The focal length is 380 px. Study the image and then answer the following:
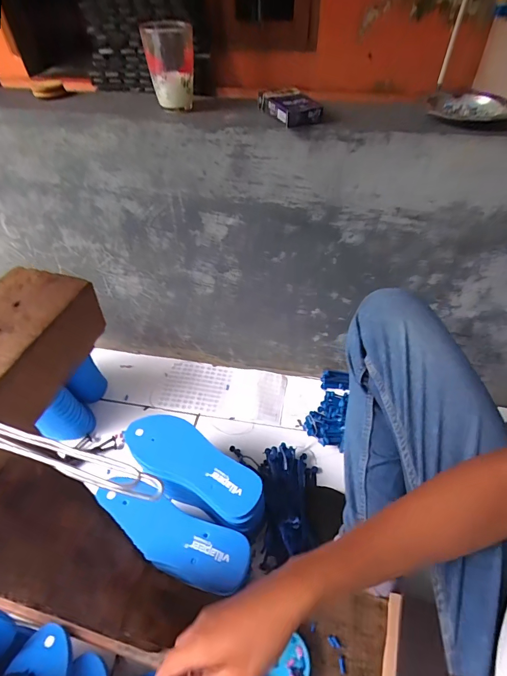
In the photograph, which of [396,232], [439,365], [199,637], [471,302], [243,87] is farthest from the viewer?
[243,87]

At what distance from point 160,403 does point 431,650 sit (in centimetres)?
61.4

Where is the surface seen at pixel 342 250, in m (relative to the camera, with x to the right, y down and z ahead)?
(0.143, -0.141, 0.604)

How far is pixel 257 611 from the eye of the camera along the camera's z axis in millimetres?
340

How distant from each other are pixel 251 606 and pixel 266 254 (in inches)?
19.23

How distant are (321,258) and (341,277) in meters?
0.049

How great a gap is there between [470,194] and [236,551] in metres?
0.567

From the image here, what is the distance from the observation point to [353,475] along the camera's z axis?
535 millimetres

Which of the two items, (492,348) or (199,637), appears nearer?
(199,637)

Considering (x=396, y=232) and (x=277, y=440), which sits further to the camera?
(x=277, y=440)

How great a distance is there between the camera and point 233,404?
81.3cm

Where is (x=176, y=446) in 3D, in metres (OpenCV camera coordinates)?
(-0.125, 0.175, 0.606)

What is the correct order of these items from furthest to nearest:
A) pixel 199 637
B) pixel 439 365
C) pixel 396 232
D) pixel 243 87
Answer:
1. pixel 243 87
2. pixel 396 232
3. pixel 439 365
4. pixel 199 637

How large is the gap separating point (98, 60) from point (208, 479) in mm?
2065

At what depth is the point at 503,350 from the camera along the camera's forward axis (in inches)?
26.59

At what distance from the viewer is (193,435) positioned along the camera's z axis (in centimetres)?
61.2

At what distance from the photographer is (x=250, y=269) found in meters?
0.667

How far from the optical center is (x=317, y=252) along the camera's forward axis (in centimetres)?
61.7

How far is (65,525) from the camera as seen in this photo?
0.252 metres

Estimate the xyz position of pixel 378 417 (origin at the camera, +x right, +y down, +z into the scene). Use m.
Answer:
(0.167, 0.106, 0.503)

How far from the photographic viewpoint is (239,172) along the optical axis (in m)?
0.552

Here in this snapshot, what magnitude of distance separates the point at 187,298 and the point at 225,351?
0.158 m

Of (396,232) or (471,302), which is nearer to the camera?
(396,232)
